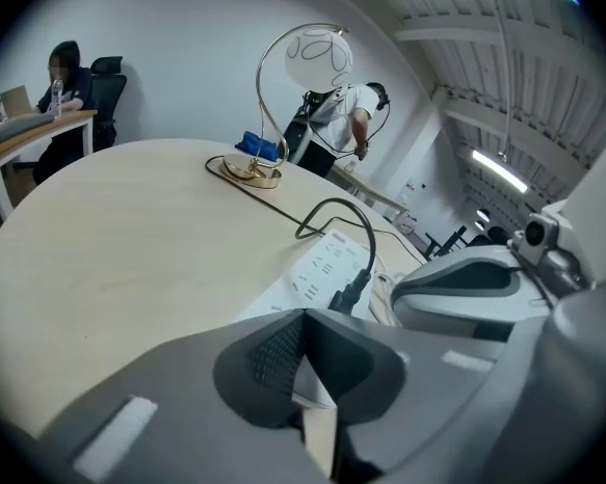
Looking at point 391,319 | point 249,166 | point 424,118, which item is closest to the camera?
point 391,319

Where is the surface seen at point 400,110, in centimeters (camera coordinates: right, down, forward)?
(142.0, -191.7, 162.5)

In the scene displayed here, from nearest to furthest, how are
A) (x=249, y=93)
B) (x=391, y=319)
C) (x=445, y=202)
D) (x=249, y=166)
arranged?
1. (x=391, y=319)
2. (x=249, y=166)
3. (x=249, y=93)
4. (x=445, y=202)

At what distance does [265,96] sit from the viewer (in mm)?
1047

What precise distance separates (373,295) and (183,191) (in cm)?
31.3

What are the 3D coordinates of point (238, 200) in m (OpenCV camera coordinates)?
(-0.107, -0.067, 0.245)

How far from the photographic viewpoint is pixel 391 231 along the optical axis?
1.690 feet

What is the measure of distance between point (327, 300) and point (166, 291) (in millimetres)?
138

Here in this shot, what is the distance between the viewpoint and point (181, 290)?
10.8cm

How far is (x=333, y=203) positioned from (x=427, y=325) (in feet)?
1.387

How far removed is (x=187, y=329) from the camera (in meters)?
0.091

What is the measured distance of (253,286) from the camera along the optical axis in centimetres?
14.4

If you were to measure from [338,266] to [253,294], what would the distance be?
10.2cm

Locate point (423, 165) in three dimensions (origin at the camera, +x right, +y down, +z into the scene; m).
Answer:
(2.469, -1.554, 2.516)

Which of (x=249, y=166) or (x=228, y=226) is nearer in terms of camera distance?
(x=228, y=226)

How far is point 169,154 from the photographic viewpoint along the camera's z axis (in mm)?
264

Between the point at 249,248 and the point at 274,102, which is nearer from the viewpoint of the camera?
the point at 249,248

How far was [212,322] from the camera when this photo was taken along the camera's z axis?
4.09 inches

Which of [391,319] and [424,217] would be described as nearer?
[391,319]

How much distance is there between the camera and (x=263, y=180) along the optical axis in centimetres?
32.2

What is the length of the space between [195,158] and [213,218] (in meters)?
0.243

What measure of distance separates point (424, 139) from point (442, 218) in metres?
3.068

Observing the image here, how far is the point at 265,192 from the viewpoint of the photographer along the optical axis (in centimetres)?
31.5
